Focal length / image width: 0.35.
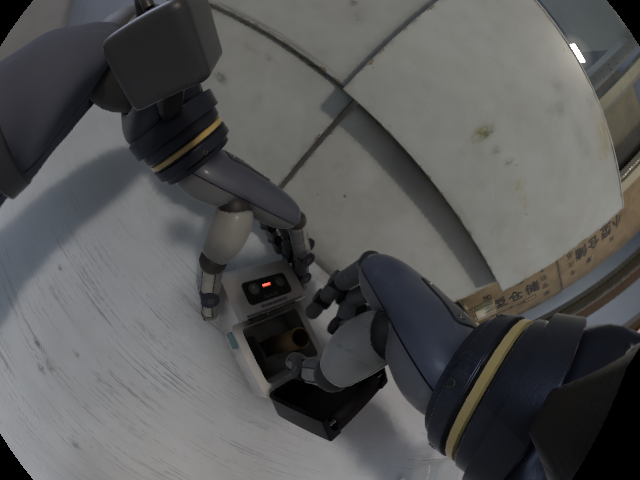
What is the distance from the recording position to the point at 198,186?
122mm

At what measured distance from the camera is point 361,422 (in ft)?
0.748

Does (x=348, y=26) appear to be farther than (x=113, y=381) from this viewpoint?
Yes

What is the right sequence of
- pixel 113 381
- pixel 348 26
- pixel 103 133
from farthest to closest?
pixel 103 133, pixel 348 26, pixel 113 381

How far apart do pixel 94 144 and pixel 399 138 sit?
376 mm

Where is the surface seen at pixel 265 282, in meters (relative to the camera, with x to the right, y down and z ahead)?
(-0.050, 0.039, 0.201)

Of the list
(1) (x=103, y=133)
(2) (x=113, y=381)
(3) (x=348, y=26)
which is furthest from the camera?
(1) (x=103, y=133)

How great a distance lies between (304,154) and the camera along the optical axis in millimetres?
248

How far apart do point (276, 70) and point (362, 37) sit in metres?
0.100

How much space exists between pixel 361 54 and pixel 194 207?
0.825 ft

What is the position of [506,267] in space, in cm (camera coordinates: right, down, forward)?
(22.3, 3.3, 20.4)

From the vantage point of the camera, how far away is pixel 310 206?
0.286 meters

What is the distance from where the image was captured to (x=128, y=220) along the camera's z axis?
182 mm

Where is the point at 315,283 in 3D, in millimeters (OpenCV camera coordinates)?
(-6, 61, 310)

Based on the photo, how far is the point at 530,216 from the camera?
0.533 feet

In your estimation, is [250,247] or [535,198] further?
[250,247]

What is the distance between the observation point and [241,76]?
21.0 cm

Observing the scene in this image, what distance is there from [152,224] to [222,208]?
0.436 feet

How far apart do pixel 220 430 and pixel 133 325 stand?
12.5cm

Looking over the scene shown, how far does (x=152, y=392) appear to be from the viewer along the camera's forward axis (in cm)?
12.4

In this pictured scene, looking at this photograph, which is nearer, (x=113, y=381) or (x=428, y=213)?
(x=113, y=381)

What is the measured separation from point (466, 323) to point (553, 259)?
0.248 meters

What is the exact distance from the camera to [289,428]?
0.178m
